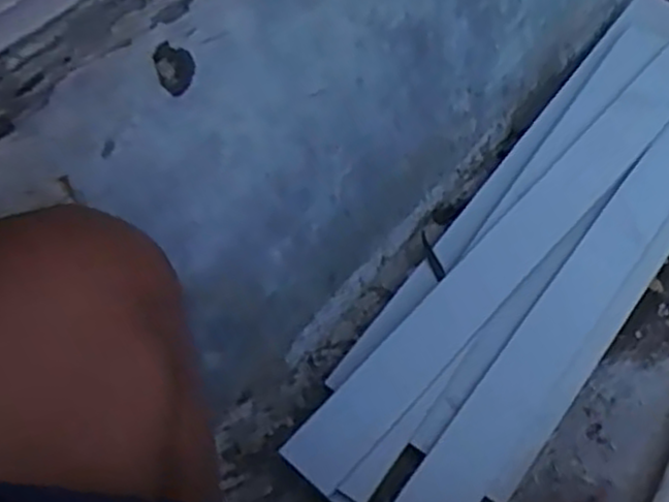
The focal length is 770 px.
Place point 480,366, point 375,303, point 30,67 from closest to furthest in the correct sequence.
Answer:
point 30,67 → point 480,366 → point 375,303

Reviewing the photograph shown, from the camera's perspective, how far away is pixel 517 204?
748mm

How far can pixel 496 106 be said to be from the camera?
79.2cm

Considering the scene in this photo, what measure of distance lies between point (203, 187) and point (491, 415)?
32.5cm

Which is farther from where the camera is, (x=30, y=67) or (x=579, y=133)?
(x=579, y=133)

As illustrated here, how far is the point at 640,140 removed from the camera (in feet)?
2.464

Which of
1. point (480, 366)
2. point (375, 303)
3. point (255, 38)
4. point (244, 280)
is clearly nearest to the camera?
point (255, 38)

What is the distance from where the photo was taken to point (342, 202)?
0.665 meters

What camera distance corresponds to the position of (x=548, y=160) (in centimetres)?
76.4

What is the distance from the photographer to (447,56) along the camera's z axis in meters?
0.688

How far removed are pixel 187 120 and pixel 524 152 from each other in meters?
0.394

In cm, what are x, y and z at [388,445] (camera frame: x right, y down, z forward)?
(4.8, 17.0, 67.1)

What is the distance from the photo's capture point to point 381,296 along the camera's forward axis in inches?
30.42

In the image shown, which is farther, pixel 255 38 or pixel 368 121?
pixel 368 121

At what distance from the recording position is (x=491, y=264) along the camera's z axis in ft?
2.365

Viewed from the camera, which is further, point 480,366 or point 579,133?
point 579,133

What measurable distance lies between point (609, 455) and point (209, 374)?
34.9 centimetres

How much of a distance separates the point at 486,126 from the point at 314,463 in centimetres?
38.1

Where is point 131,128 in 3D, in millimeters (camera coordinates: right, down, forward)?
(-115, -71, 491)

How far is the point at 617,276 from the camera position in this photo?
0.707 meters

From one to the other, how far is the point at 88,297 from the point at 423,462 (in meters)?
0.360

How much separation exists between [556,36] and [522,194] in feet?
0.625

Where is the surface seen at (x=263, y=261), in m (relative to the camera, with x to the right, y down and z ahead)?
(-0.051, 0.009, 0.621)
